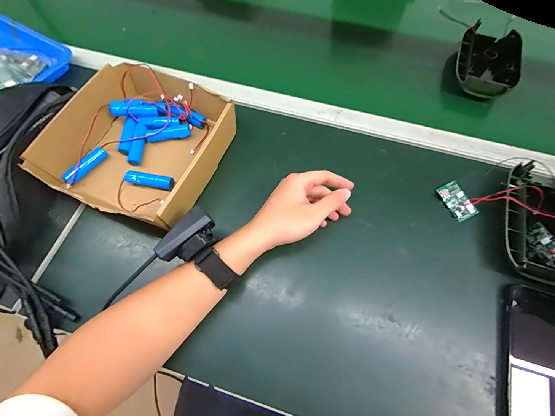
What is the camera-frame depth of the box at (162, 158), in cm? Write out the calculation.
Edge pixels: (59, 110), (208, 183)
True size across the line of sight ≈ 24.1 cm
Size in pixels = √((208 − 59)² + (183 − 110)²) = 166 px
Focal length ≈ 270 px
Distance = focal length × true size / size in pixels = 270 × 24.1 / 166 = 39.2 cm
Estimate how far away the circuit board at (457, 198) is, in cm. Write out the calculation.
Edge pixels: (444, 184), (469, 218)
True size across the line of sight ≈ 6.1 cm
Size in pixels = √((469 − 444)² + (218 − 184)²) = 42 px
Distance = focal length × true size / size in pixels = 270 × 6.1 / 42 = 39.2 cm
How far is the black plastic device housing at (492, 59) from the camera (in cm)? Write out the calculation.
Edge pixels: (480, 19), (479, 98)
True size across the line of sight ≈ 14.1 cm
Size in pixels = √((480 − 479)² + (98 − 19)²) = 79 px
Distance = focal length × true size / size in pixels = 270 × 14.1 / 79 = 48.2 cm
